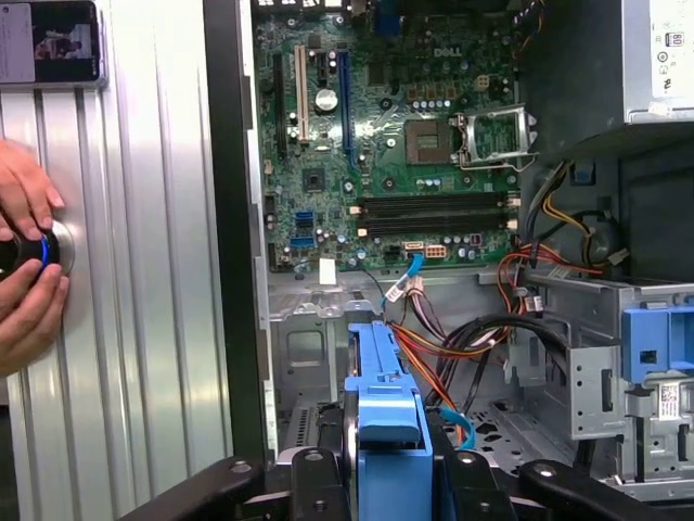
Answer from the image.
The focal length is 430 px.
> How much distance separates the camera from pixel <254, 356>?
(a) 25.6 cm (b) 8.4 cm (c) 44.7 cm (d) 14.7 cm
(a)
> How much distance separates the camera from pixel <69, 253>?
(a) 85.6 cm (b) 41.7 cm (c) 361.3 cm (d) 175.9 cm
(b)
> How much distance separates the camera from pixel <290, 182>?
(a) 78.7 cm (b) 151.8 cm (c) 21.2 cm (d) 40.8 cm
(d)
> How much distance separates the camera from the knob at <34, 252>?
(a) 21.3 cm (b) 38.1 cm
(b)
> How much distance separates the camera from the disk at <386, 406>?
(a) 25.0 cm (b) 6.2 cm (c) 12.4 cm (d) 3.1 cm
(c)
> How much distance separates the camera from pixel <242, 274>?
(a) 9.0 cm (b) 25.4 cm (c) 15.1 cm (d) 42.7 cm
(b)
